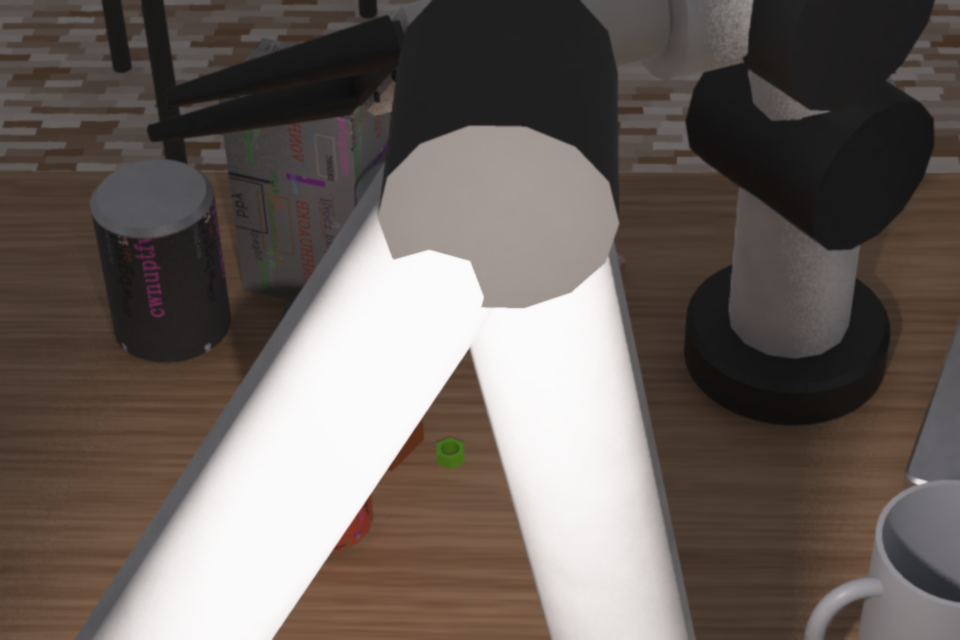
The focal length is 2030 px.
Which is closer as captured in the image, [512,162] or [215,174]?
[512,162]

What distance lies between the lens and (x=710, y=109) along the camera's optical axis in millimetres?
1132

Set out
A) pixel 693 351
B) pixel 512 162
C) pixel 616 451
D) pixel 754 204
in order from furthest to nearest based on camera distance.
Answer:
pixel 693 351
pixel 754 204
pixel 616 451
pixel 512 162

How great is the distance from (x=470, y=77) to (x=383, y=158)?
2.202 ft

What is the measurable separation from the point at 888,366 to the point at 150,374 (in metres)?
0.457

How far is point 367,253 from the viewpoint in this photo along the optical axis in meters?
0.609

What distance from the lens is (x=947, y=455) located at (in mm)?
1179

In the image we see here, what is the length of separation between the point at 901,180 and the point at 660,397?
0.675ft

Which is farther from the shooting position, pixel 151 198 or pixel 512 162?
pixel 151 198

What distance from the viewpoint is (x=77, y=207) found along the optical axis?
1.384 metres

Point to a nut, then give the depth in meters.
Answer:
[450,447], 1.203 meters

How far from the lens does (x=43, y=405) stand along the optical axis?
4.073 feet

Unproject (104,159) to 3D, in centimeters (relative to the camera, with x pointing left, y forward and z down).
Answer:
(52.2, 282.2, -22.3)

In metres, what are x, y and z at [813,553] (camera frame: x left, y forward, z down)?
(-0.188, 1.141, 0.131)

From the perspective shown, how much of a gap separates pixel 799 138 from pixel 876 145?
4.3 centimetres

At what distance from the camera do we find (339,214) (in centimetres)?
124.1

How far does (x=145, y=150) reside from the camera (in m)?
2.835

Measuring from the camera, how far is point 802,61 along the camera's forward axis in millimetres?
886
